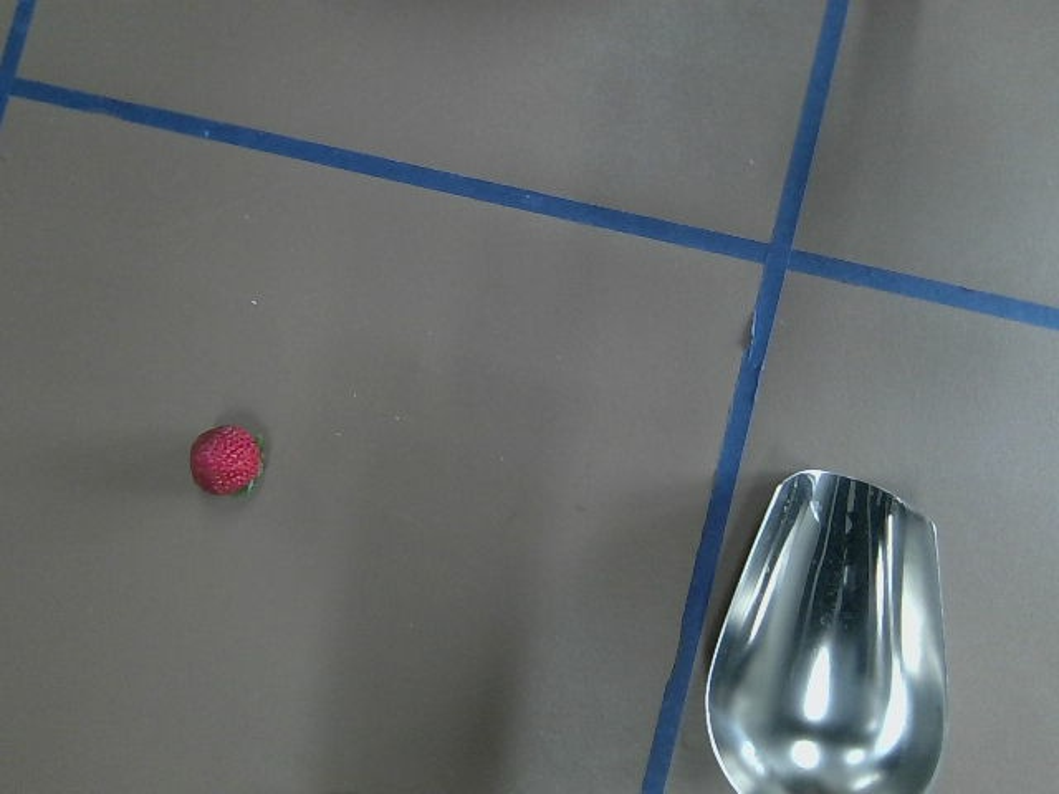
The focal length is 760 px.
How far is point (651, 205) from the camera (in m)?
0.368
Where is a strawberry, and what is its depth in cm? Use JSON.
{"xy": [225, 462], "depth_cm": 34.6}
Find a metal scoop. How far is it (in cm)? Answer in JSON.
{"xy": [828, 647], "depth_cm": 33.0}
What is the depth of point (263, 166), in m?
0.379
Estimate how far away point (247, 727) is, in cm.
36.1
